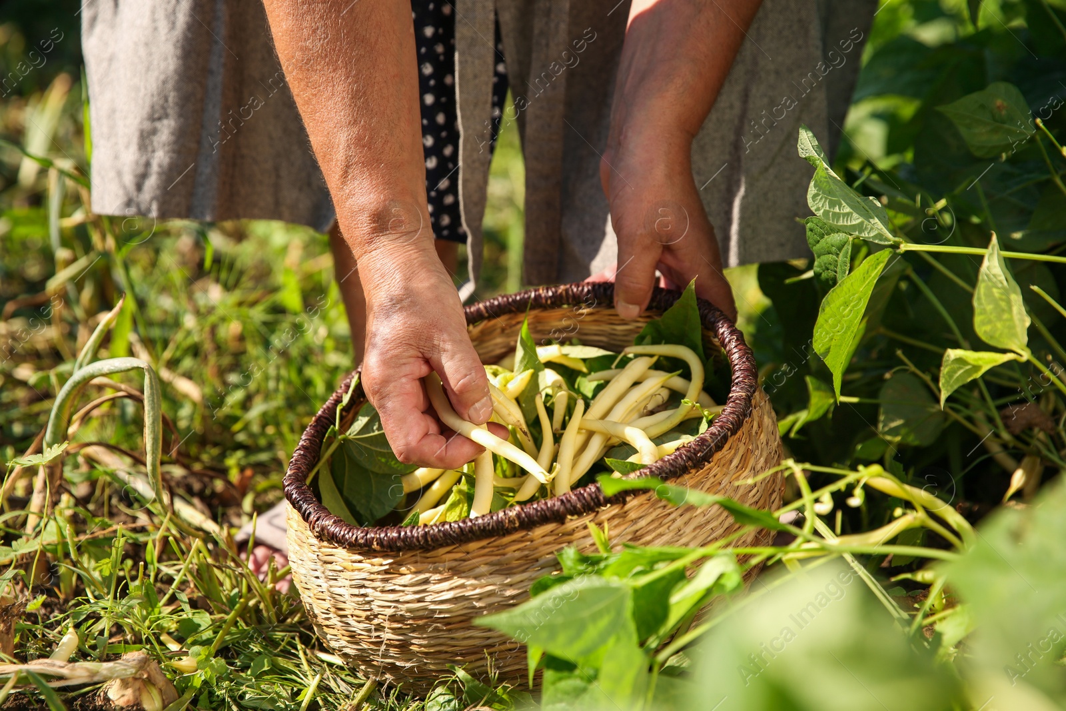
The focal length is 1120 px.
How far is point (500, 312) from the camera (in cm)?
106.1
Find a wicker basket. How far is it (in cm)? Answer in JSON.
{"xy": [511, 548], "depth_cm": 79.4}
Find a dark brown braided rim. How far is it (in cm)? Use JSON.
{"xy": [541, 506], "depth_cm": 78.3}
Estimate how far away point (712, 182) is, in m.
1.149
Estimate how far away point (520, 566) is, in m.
0.795
